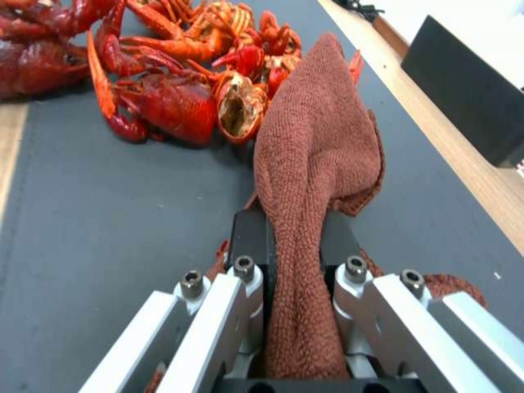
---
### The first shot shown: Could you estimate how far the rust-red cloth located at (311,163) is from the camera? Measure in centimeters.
approx. 12.7 cm

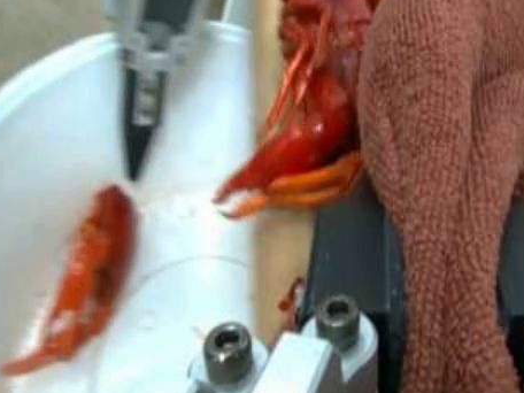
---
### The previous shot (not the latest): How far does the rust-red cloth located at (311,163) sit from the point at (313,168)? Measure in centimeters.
approx. 0.3 cm

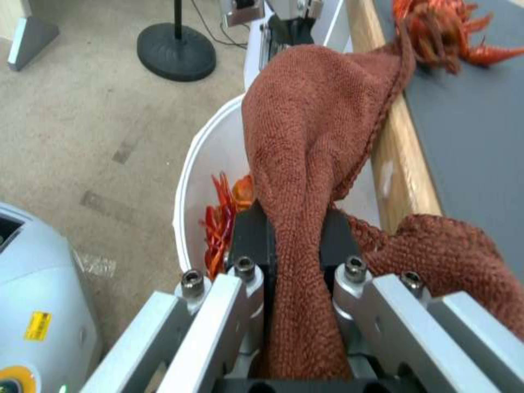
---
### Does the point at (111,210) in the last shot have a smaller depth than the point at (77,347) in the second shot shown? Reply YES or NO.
NO

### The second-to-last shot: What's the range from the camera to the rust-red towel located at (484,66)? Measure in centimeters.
approx. 12.0 cm

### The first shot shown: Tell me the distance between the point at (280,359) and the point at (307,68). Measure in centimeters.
approx. 11.0 cm

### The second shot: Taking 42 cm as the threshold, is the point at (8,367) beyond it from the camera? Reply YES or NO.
NO

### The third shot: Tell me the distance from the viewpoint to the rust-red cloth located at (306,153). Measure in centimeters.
approx. 12.7 cm

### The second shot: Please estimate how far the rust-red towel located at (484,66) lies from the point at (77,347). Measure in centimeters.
approx. 25.6 cm

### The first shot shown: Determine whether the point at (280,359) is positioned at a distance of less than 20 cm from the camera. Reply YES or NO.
YES

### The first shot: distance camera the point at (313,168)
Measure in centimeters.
approx. 12.5 cm

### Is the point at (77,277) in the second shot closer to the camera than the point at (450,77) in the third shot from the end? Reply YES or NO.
YES

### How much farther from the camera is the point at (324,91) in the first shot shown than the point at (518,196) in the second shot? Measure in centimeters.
2.2 cm

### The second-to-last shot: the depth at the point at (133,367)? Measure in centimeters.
approx. 32.1 cm

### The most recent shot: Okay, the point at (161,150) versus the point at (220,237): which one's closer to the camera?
the point at (220,237)

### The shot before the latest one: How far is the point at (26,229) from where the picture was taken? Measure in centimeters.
approx. 31.8 cm

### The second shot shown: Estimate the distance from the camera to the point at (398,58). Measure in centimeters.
approx. 11.6 cm

